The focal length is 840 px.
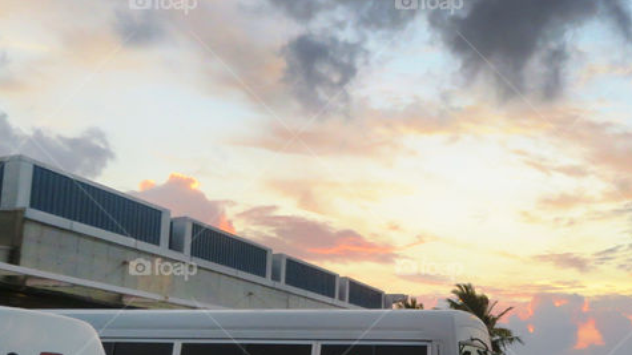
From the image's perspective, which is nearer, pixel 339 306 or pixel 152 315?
pixel 152 315

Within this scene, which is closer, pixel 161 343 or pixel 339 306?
pixel 161 343

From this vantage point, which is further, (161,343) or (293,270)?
(293,270)

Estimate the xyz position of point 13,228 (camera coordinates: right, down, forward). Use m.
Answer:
(-7.93, 1.38, 23.27)

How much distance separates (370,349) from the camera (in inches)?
351

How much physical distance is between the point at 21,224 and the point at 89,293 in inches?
231

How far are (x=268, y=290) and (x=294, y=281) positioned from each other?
515 cm

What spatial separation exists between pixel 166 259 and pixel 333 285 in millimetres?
19102

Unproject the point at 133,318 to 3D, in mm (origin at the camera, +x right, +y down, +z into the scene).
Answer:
(-2181, 1712, 10383)

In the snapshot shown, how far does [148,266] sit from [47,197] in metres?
4.56

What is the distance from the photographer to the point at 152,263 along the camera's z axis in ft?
93.6

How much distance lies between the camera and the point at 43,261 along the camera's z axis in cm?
2386

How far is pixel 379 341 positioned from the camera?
29.2 ft

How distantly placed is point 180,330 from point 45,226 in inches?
601

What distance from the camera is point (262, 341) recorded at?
950 cm

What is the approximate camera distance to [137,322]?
10.3 m

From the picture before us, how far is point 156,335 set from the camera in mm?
10104

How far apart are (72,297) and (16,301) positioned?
1508 millimetres

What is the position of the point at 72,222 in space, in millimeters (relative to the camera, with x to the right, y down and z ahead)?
(-6895, 1327, 24941)

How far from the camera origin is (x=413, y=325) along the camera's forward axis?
8.83 metres

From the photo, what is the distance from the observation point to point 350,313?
9.05m
